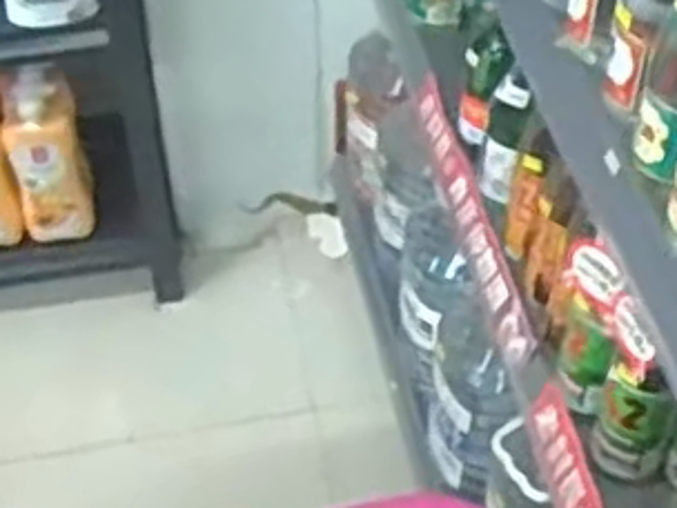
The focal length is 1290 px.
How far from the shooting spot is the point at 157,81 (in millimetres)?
1770

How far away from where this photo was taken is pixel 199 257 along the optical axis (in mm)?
1947

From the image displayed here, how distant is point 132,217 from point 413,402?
20.99 inches

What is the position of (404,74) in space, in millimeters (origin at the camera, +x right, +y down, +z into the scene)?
(84, -229, 1634)

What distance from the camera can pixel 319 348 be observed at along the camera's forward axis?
190.8 centimetres

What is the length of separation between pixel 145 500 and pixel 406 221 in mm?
552

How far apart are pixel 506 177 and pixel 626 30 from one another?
16.22 inches

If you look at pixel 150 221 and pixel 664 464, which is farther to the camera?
pixel 150 221

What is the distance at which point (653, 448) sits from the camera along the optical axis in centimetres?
110.3

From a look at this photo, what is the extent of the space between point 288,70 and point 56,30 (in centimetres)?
35.2

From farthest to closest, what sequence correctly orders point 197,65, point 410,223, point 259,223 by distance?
1. point 259,223
2. point 197,65
3. point 410,223

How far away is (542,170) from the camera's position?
1.19 meters

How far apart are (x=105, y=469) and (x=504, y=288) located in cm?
73.3

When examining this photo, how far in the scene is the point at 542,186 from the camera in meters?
1.19

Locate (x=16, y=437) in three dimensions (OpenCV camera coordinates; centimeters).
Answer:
(-47.8, 27.3, 195.4)

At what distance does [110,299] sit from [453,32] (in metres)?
0.69

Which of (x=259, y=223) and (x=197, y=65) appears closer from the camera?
(x=197, y=65)

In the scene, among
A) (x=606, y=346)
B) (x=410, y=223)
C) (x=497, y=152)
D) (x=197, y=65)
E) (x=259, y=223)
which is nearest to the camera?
(x=606, y=346)

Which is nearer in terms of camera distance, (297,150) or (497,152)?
(497,152)

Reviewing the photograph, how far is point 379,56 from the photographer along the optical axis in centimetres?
169.7

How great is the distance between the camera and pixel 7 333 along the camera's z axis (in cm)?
190.7

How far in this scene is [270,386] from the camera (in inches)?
75.31

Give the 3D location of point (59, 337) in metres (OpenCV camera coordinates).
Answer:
(-0.410, 0.122, 1.920)
